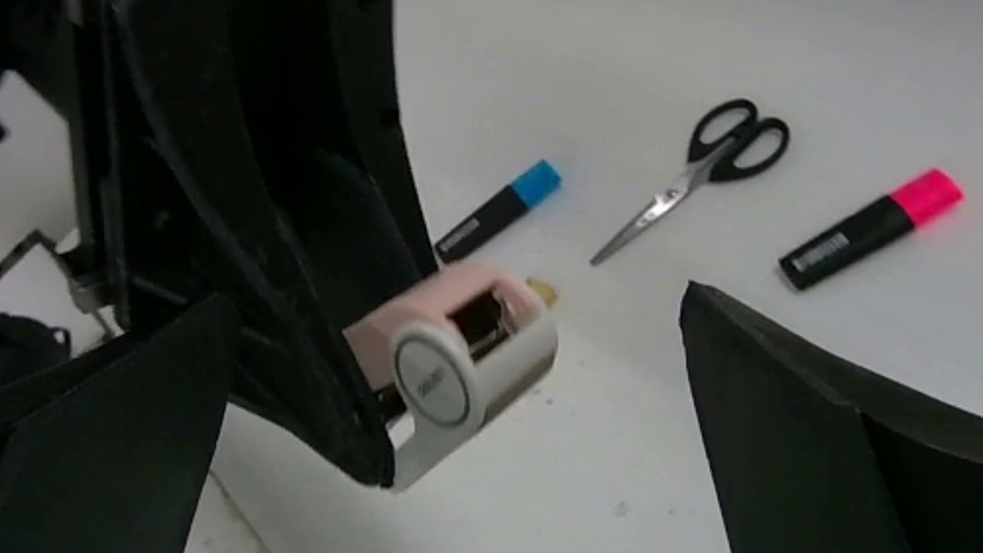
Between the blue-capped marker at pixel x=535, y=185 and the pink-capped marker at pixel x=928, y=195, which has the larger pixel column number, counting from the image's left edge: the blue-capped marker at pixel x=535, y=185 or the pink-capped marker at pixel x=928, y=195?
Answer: the pink-capped marker
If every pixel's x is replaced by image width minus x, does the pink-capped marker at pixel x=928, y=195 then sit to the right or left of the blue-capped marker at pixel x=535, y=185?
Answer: left
